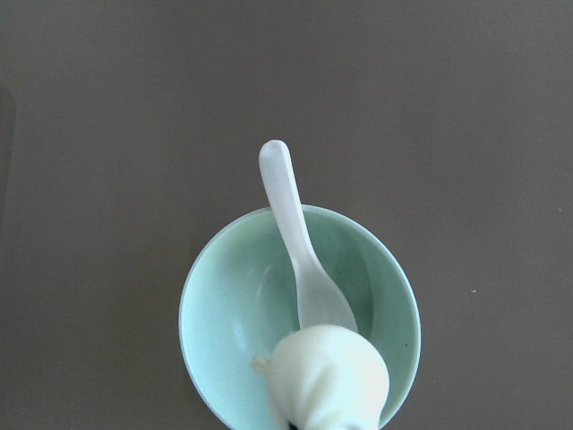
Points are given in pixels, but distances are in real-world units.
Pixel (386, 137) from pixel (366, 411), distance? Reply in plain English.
Measured point to point, pixel (386, 137) and pixel (366, 411) are 6.9 inches apart.
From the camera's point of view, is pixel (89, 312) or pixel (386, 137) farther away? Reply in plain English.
Of pixel (386, 137) and pixel (89, 312), the more remote from the camera is pixel (89, 312).
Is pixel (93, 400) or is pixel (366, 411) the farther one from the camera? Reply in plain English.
Of pixel (93, 400) and pixel (366, 411), the camera is farther from pixel (93, 400).
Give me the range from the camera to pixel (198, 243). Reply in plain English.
Along the camera's viewing axis, pixel (198, 243) is 11.8 inches out.
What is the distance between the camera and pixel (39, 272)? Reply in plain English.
Looking through the camera, pixel (39, 272) is about 13.1 inches away.
